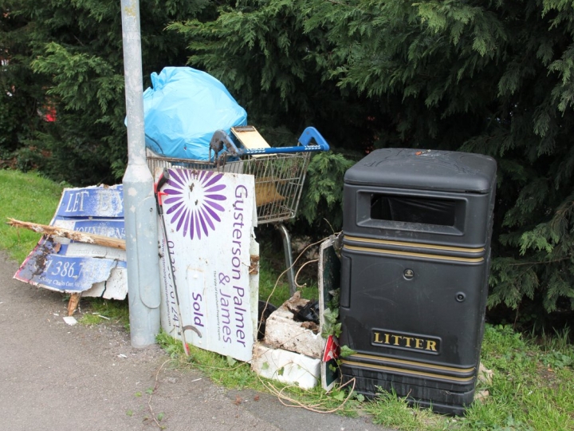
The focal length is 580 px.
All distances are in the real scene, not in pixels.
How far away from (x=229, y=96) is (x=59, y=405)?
2.79 metres

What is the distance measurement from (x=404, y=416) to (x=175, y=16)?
538 cm

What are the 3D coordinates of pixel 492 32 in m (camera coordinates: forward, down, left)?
(3.92, -1.24, -1.39)

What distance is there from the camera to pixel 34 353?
13.6ft

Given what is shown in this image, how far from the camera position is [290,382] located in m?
3.78

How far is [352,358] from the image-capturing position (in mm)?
3532

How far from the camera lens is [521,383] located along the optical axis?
3.81m

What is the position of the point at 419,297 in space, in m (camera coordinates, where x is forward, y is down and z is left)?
(3.30, 0.47, -0.76)

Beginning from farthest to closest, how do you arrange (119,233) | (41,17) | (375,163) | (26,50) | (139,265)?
(26,50)
(41,17)
(119,233)
(139,265)
(375,163)

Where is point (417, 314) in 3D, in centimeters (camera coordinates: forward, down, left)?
(332, 57, -75)

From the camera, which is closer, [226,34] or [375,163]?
[375,163]

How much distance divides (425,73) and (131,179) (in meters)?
2.40

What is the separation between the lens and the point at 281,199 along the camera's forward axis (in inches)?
175

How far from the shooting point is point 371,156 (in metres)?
3.73

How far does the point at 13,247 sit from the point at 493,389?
4980 millimetres

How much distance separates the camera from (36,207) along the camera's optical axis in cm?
742

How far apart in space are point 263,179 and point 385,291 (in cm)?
136

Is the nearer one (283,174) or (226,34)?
(283,174)

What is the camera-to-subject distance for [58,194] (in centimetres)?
886

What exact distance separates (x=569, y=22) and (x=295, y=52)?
8.70 ft

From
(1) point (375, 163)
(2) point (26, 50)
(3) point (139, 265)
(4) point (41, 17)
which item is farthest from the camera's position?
(2) point (26, 50)

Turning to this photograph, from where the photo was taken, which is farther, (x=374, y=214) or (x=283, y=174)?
(x=283, y=174)

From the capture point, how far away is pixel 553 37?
154 inches
